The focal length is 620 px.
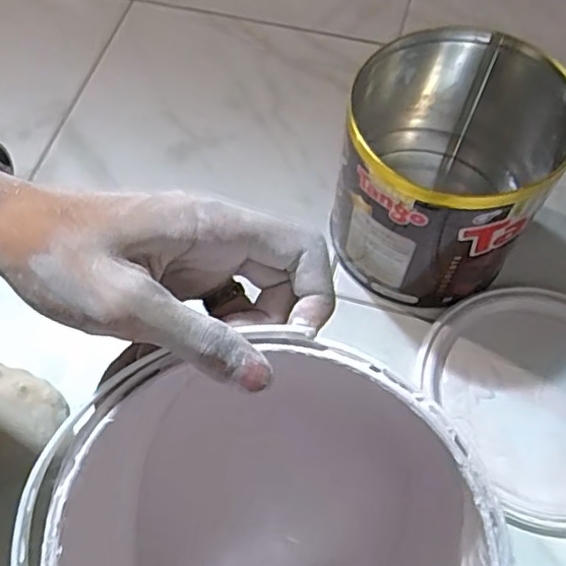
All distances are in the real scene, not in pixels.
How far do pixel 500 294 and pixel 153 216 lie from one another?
1.186 ft

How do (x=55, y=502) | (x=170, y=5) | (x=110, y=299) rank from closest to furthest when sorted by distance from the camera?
(x=110, y=299) < (x=55, y=502) < (x=170, y=5)

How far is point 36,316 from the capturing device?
20.36 inches

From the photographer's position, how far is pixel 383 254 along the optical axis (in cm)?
46.3

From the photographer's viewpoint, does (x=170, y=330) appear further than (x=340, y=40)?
No

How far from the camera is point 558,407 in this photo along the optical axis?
1.565 ft

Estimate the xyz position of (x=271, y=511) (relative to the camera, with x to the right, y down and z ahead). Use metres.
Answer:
(-0.008, 0.138, 0.378)

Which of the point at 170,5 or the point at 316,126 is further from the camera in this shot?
the point at 170,5

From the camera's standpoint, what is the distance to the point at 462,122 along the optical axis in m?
0.523

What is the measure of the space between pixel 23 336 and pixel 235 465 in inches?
9.65

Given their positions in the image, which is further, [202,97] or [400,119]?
[202,97]

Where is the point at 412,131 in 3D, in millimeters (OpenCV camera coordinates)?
(113, -134, 555)

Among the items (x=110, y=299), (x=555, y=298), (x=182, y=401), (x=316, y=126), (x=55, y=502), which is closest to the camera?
(x=110, y=299)

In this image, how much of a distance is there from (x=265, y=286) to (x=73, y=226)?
0.088m

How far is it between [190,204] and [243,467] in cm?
20.8

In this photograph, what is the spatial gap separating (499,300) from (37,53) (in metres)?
0.533

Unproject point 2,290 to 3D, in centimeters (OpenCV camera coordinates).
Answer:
(-24.0, 0.6, 51.4)

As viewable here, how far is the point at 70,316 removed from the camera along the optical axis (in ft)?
0.719

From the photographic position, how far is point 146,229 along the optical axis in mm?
227

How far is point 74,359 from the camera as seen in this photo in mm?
525

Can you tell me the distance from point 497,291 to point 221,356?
0.345 metres

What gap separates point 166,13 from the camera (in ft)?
2.225

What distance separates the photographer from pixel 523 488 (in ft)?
1.475
